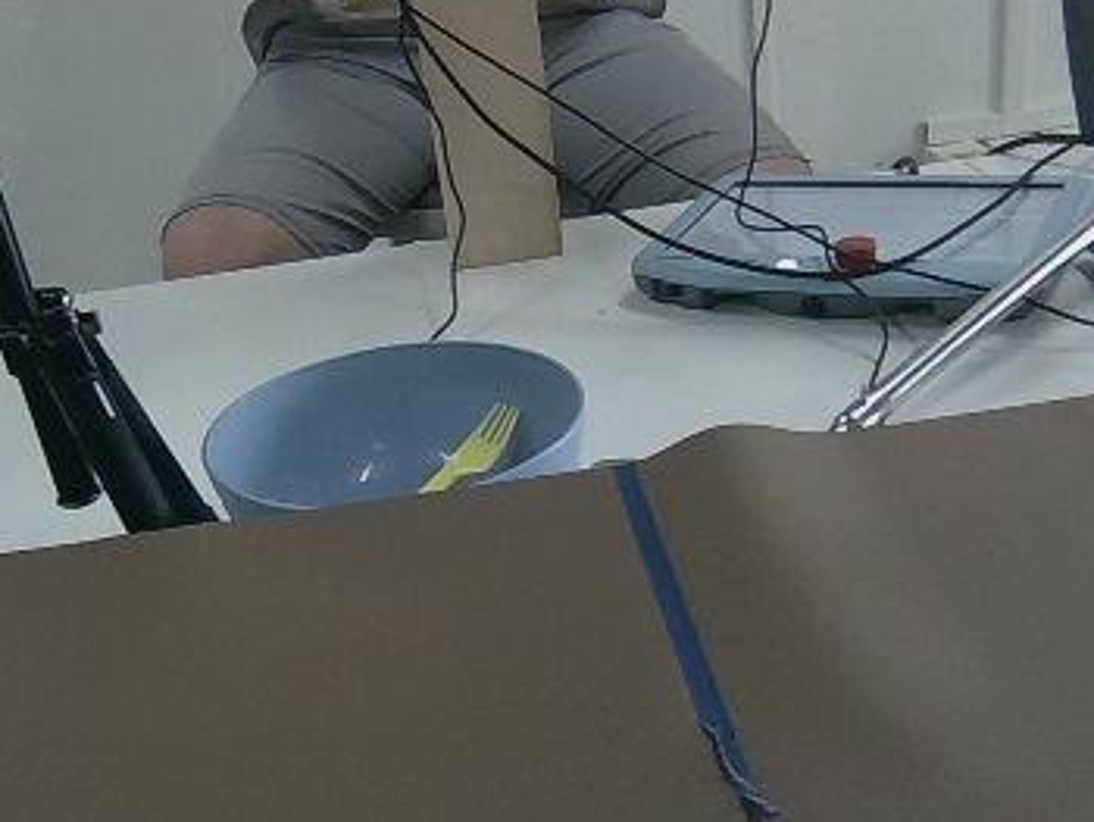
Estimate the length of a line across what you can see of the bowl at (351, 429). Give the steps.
Real size ≈ 19.5 cm
Opposite edges: (205, 450), (582, 392)
Apparent size = √((582 - 205)² + (450 - 392)²) = 381 px
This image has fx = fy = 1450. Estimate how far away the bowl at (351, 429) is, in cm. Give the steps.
Depth = focal length · real size / apparent size = 1450 · 19.5 / 381 = 74.2 cm
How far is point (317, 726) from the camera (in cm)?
50.7
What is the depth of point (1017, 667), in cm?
48.2
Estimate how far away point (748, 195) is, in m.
1.18
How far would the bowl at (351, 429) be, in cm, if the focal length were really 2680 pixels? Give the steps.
Depth = focal length · real size / apparent size = 2680 · 19.5 / 381 = 137.2 cm
